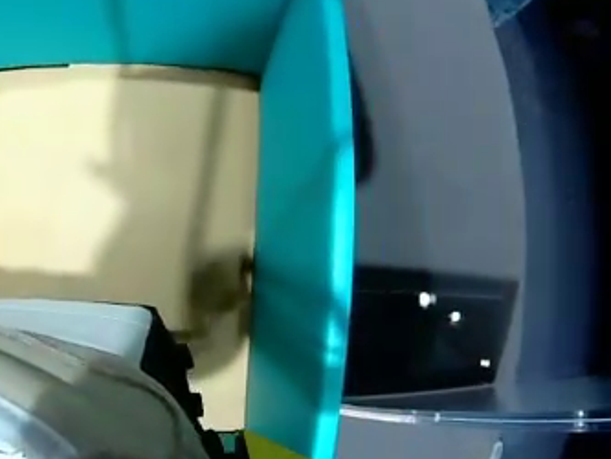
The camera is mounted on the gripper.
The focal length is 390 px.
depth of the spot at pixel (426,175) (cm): 33.0
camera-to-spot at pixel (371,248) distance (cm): 30.5
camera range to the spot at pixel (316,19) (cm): 16.3
